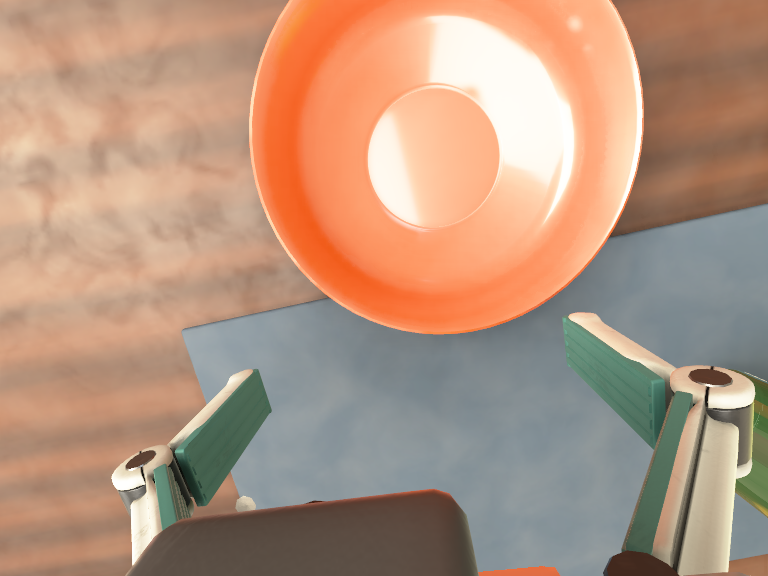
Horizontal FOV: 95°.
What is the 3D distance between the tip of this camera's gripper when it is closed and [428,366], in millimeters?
77

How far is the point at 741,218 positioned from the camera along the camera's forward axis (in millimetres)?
224

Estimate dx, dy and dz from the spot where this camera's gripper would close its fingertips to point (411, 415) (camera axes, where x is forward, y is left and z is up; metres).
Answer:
(0.080, -0.008, -0.053)

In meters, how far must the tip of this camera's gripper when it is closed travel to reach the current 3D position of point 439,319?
0.04

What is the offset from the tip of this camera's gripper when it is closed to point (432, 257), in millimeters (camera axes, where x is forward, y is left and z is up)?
(49, -19, 56)

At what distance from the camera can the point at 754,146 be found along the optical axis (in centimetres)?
22.0

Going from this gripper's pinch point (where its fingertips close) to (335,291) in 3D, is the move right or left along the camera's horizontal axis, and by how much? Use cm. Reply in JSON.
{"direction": "left", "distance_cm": 3.7}

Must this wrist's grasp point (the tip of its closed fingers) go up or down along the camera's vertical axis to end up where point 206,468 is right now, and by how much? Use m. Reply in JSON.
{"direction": "down", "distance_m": 0.028}

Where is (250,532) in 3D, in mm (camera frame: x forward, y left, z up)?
(32, 12, -22)

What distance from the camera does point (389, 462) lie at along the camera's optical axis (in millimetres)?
256

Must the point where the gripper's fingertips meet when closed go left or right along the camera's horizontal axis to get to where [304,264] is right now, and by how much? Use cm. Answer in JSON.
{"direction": "left", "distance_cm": 5.2}

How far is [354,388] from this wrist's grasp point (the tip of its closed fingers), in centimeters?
8.8

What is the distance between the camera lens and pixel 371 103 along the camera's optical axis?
0.20 metres

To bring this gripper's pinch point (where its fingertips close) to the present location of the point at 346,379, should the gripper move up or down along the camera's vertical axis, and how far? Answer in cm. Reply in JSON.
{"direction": "down", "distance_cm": 2.6}

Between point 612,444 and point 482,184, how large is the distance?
21.2 cm

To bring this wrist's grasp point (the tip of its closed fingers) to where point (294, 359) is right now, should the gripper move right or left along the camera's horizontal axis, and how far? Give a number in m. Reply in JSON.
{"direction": "left", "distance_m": 0.072}

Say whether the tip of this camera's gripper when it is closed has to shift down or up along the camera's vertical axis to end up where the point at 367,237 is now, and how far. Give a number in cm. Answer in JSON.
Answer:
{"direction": "up", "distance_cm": 6.8}

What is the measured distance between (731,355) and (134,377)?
41.6cm

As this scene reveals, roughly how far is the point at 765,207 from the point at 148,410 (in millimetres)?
434

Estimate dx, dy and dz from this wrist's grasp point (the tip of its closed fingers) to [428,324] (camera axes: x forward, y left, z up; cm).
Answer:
(2.2, -1.3, 1.7)
